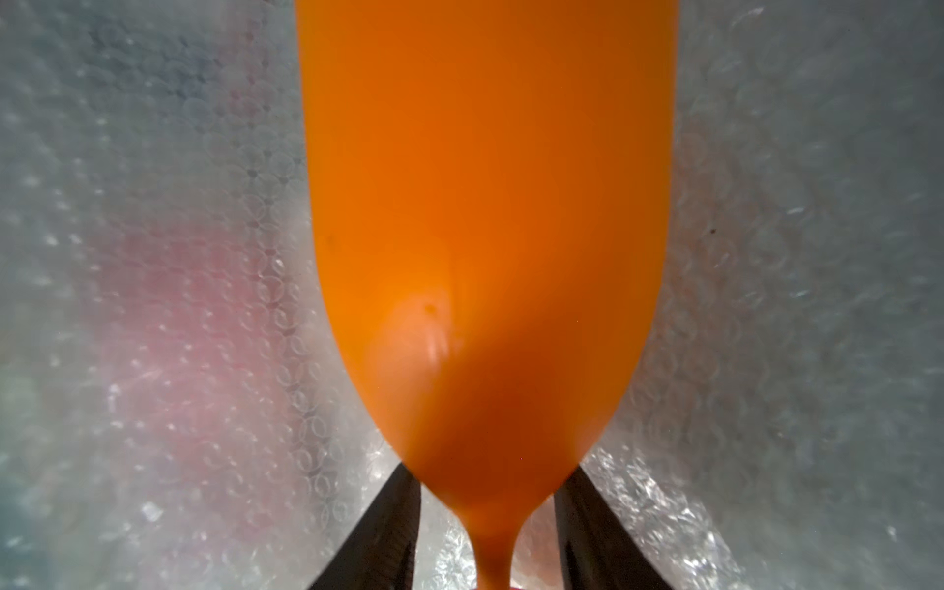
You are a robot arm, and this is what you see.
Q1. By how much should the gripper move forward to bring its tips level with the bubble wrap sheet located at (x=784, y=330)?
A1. 1.3 cm

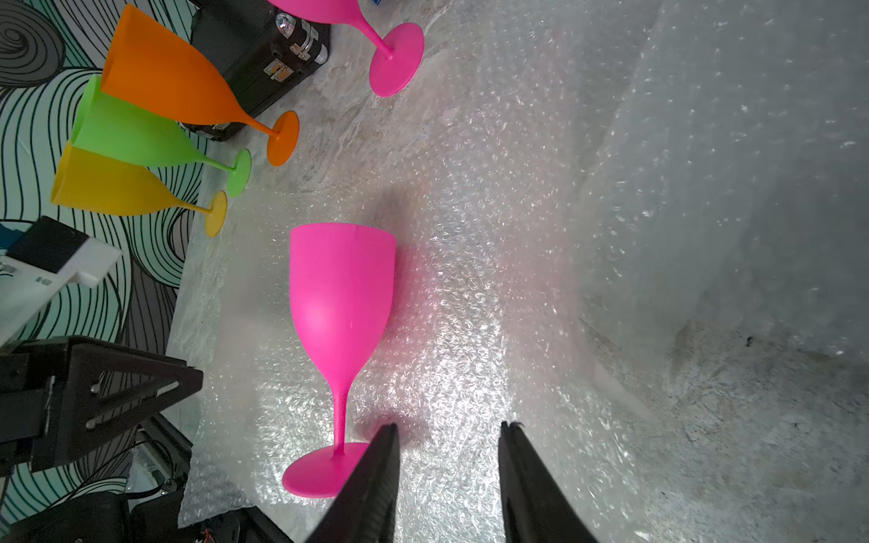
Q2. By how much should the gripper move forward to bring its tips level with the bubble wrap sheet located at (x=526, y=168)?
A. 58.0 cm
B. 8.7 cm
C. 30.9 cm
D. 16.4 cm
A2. D

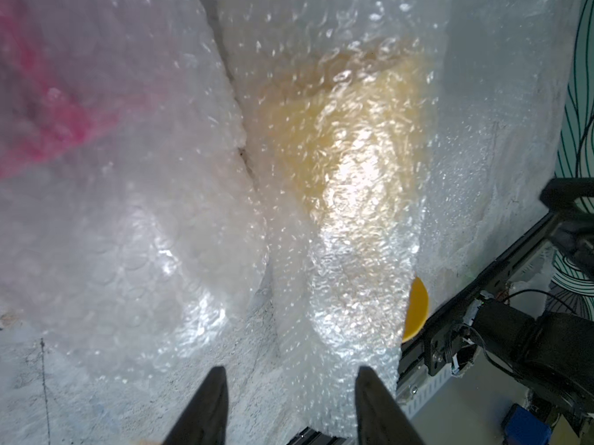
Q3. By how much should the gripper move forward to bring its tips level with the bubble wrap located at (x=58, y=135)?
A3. 1.9 cm

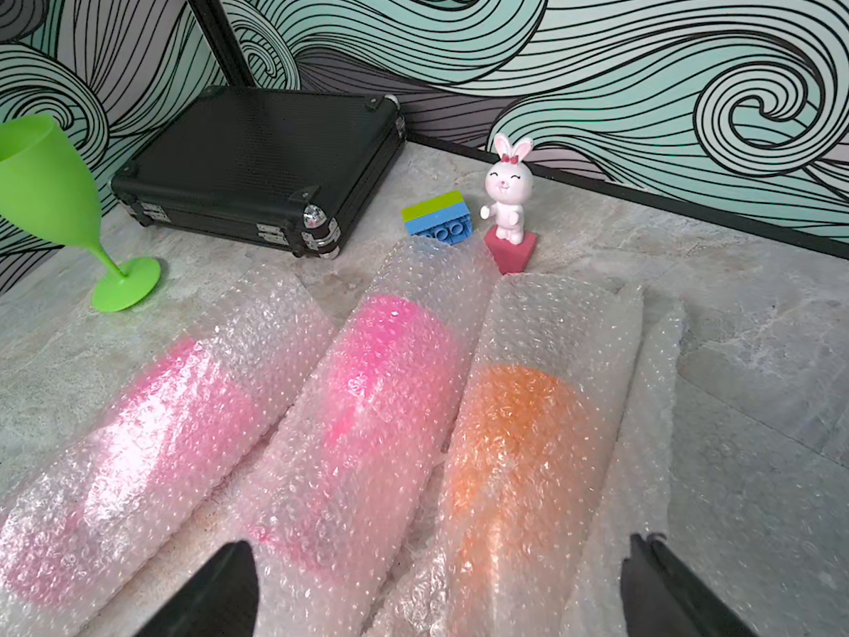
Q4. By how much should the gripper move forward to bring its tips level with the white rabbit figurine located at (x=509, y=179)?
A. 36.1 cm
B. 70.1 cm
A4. A

